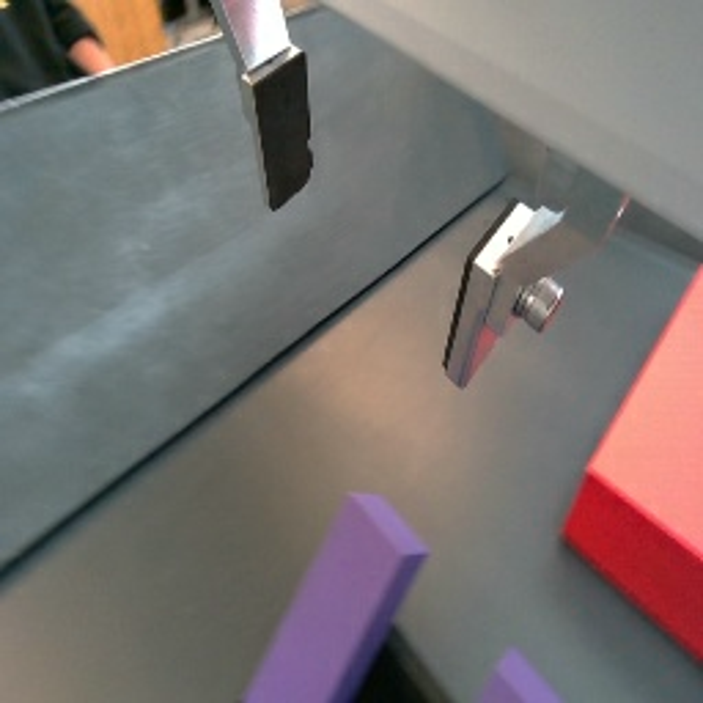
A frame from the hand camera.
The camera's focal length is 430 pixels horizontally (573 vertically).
| farther object (the spot at (407,663) | the spot at (380,218)) | The spot at (380,218) |
| farther object (the spot at (174,421) | the spot at (481,586)) | The spot at (174,421) |
| farther object (the spot at (531,366) | the spot at (284,525)) | The spot at (531,366) |
| the spot at (284,525) / the spot at (531,366) distance | 21.6 cm |
| spatial distance the spot at (380,218) to the spot at (174,421) | 23.8 cm |
